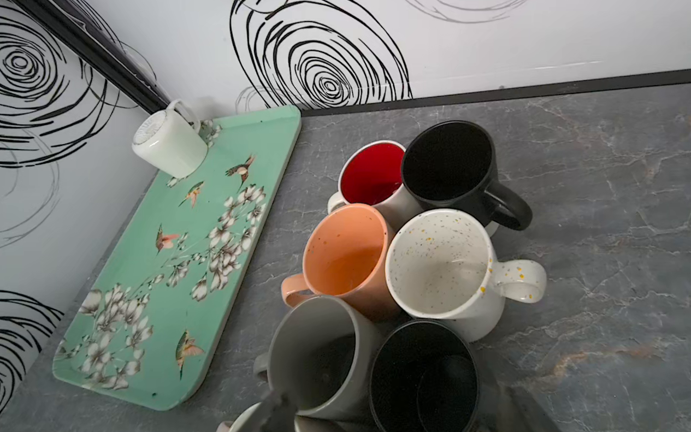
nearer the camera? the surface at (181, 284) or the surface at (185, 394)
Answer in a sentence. Of the surface at (181, 284) and the surface at (185, 394), the lower depth value goes to the surface at (185, 394).
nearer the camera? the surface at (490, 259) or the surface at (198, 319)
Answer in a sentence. Of the surface at (490, 259) and the surface at (198, 319), the lower depth value goes to the surface at (490, 259).
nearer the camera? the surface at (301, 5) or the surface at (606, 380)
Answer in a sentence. Of the surface at (301, 5) and the surface at (606, 380), the lower depth value goes to the surface at (606, 380).
